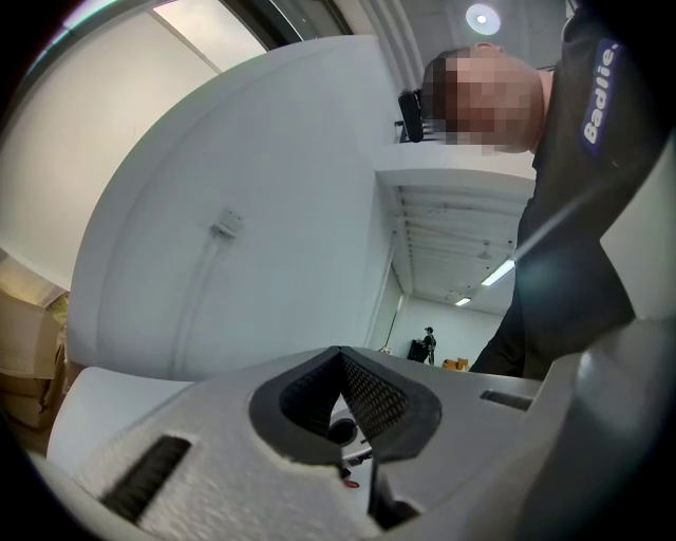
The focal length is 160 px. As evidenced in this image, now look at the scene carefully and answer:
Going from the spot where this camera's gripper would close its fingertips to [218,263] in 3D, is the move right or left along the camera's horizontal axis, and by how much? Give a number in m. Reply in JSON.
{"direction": "left", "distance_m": 0.393}

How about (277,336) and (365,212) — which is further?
(365,212)

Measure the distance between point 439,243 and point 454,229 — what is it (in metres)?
0.41

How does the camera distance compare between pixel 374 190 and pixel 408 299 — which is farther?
pixel 408 299

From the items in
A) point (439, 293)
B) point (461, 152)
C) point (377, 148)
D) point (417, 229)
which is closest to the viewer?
point (461, 152)

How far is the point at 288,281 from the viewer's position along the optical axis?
2.350 feet

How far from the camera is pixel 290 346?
784 mm

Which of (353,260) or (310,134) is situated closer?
(310,134)

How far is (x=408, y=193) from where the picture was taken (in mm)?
1655

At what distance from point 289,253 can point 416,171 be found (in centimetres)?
124.1

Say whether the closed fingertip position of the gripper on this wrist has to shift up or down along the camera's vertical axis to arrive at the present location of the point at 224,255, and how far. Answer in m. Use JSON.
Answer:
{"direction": "up", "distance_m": 0.102}

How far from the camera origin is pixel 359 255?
1.32m

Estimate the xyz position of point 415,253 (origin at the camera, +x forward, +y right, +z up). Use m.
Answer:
(2.743, 1.409, 0.311)

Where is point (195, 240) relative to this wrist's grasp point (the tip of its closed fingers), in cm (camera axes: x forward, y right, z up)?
(25.8, -42.2, 14.0)

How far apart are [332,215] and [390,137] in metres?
1.59

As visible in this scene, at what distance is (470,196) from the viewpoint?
128.9cm

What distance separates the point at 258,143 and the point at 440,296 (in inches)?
186.39

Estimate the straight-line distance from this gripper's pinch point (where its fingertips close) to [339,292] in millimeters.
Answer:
1032

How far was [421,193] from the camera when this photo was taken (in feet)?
5.18

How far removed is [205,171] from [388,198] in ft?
5.54

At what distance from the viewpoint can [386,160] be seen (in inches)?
50.45

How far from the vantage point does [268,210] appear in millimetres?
567

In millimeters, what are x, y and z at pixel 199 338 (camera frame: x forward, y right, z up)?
(394, -450, -222)

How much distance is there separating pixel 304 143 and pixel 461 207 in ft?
5.80

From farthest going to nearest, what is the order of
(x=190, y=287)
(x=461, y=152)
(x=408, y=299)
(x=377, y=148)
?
(x=408, y=299) → (x=377, y=148) → (x=461, y=152) → (x=190, y=287)

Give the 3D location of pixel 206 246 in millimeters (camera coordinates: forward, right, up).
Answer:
(400, -400, 71)

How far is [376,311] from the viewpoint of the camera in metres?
1.93
